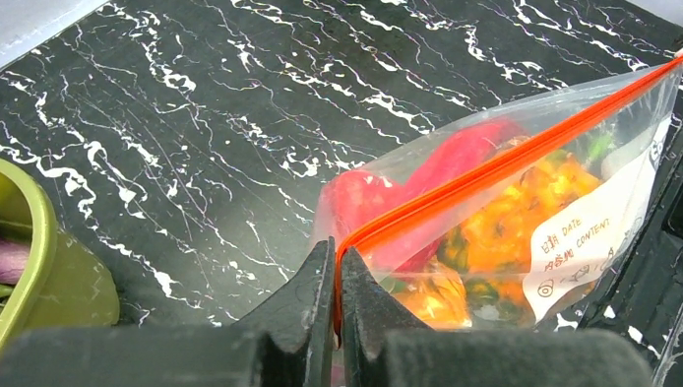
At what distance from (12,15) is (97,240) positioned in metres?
0.323

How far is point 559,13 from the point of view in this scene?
616 millimetres

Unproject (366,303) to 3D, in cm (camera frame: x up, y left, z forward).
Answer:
(-2.3, -0.5, 9.0)

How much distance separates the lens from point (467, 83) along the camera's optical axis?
0.547m

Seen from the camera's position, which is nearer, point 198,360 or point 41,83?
point 198,360

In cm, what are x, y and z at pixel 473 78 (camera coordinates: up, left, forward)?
(14.9, -17.1, 55.1)

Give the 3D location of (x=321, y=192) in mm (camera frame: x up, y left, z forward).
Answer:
(1, 22, 460)

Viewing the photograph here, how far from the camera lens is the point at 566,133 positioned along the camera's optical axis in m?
0.147

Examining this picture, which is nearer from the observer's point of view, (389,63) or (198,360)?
(198,360)

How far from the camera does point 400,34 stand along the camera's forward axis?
58.0 cm

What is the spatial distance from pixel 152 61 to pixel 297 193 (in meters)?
0.266

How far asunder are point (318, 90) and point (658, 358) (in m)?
0.460

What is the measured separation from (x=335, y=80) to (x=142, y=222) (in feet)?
0.922

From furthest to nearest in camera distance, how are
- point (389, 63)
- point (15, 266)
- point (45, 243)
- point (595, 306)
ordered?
point (389, 63) > point (595, 306) > point (15, 266) > point (45, 243)

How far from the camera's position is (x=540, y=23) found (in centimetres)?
60.4

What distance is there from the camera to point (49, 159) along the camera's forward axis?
1.541 feet

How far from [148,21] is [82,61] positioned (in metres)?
0.100

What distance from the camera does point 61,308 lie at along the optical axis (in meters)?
0.290

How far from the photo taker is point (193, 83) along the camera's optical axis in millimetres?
526

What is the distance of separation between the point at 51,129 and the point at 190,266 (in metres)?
0.243

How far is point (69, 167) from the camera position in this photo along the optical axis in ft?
1.528

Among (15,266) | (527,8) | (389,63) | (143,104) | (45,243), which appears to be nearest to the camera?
(45,243)
